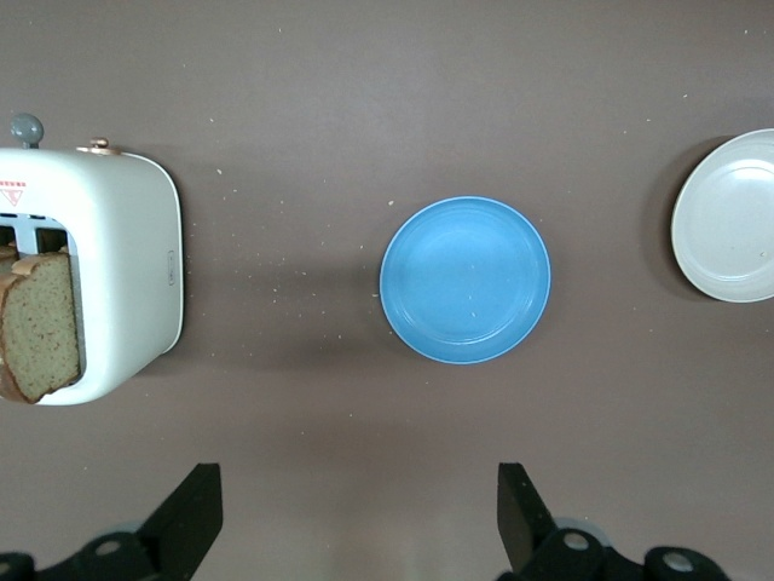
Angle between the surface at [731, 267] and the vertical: 89 degrees
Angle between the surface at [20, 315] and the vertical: 1 degree
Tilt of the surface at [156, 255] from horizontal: 90 degrees
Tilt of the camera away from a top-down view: 14 degrees
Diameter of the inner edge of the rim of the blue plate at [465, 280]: 19 centimetres
